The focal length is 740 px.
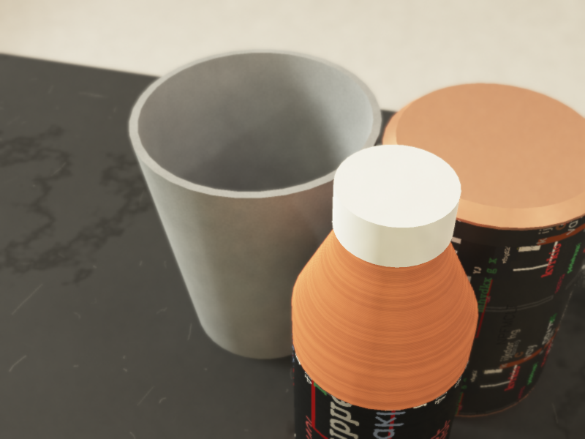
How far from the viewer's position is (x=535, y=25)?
6.401 ft

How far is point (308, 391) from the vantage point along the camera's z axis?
0.210 metres

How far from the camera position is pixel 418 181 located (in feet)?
0.577

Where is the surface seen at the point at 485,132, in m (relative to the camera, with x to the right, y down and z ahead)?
(0.063, -0.029, 0.242)

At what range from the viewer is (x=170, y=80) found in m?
0.282

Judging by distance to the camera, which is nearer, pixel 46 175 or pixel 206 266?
pixel 206 266

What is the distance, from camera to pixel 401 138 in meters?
0.240

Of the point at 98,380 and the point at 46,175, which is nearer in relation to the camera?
the point at 98,380

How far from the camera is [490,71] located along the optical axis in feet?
5.894

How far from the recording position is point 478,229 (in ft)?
0.715

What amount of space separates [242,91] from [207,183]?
0.142 feet

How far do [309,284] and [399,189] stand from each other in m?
0.039

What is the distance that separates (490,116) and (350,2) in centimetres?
190.2

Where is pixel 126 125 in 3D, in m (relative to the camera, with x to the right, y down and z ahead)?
(-0.098, -0.055, 0.433)

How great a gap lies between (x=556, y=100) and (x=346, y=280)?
0.391 ft

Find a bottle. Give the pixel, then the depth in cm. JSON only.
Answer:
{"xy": [384, 304], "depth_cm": 18.0}

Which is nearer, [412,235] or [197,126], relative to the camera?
[412,235]

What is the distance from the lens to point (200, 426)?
11.36 inches
